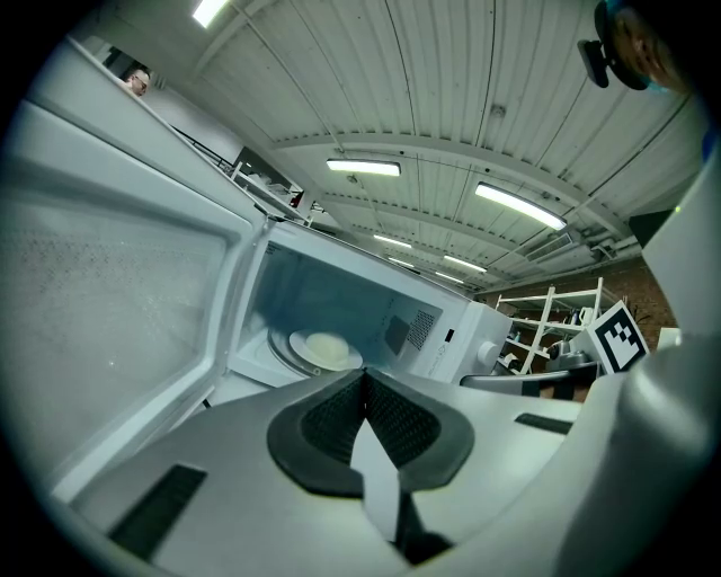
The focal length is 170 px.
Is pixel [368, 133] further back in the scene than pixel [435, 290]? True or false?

true

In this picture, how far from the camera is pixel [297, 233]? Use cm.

21.3

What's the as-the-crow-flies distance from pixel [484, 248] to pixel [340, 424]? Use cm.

461.7

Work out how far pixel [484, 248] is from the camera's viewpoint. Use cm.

351.6

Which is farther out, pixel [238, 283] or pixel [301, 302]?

pixel [301, 302]

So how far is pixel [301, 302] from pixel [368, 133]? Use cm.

253.8

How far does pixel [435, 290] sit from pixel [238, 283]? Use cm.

27.5

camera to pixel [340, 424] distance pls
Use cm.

7.3

